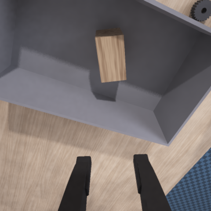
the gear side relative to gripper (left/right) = Right.
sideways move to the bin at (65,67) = Left by 7 cm.
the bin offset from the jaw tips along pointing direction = 18 cm.
